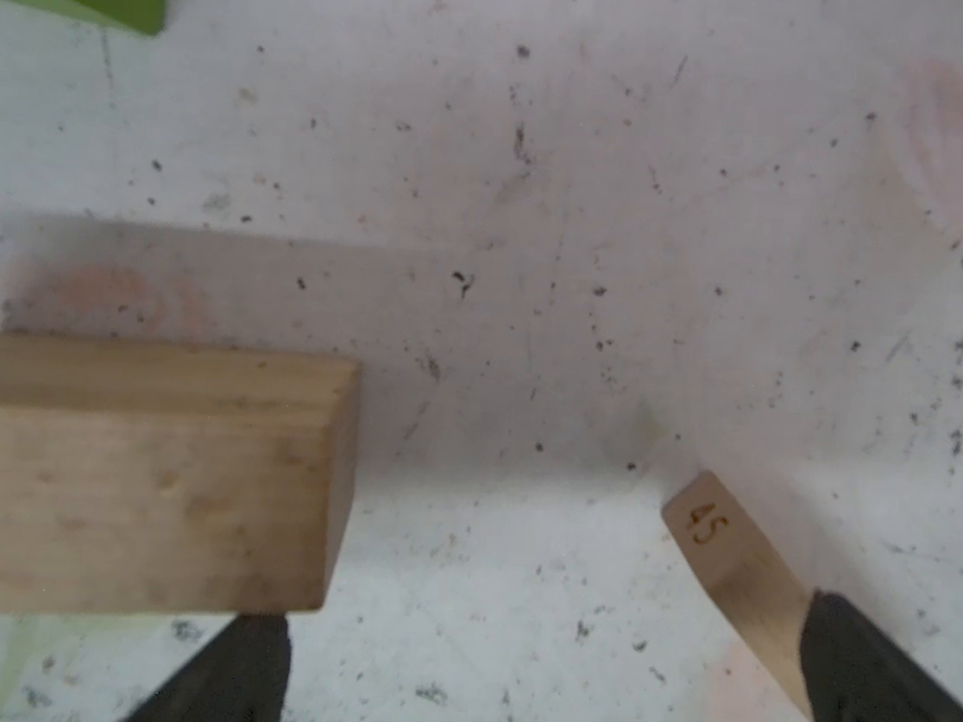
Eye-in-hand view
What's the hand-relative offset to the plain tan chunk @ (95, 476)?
Left: 6.4 centimetres; up: 2.8 centimetres; forward: 0.3 centimetres.
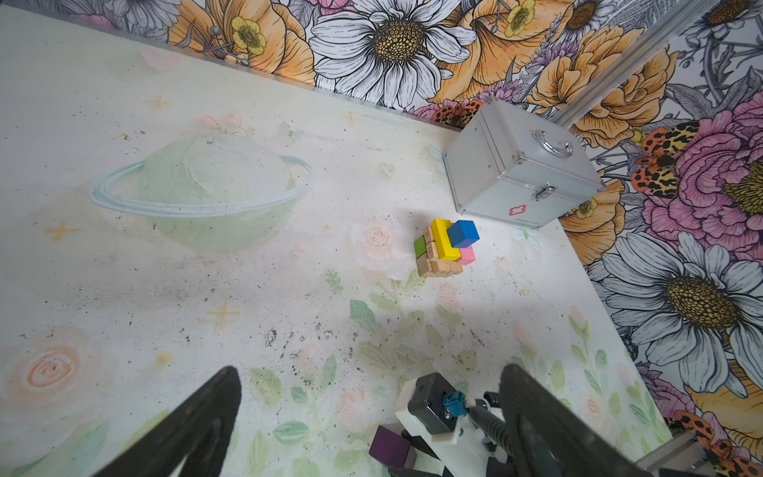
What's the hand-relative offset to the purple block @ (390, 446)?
Right: 2.2 centimetres; down: 24.9 centimetres; forward: 10.5 centimetres.
